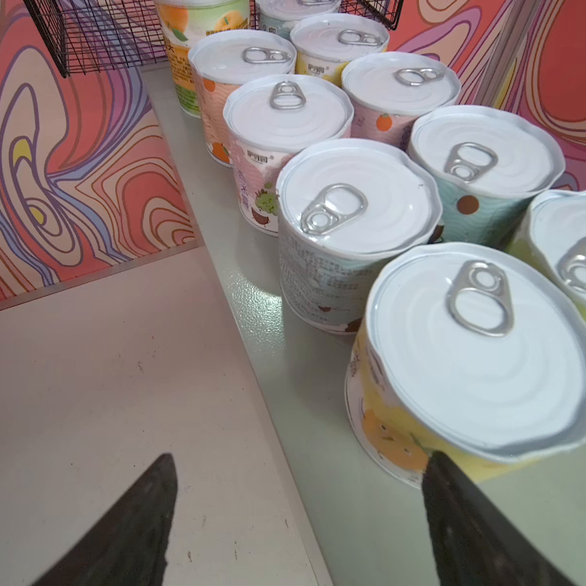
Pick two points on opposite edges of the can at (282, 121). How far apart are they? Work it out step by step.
Real size ≈ 8.4 cm
Edge pixels: (237, 187), (314, 77)
Apparent size = √((314 − 237)² + (187 − 77)²) = 134 px
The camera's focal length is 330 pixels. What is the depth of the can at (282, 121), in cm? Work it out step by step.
Depth = focal length × real size / apparent size = 330 × 8.4 / 134 = 20.7 cm
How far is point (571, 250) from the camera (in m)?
0.131
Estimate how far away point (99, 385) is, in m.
0.522
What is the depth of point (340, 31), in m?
0.257
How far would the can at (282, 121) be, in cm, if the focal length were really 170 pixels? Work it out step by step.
Depth = focal length × real size / apparent size = 170 × 8.4 / 134 = 10.7 cm
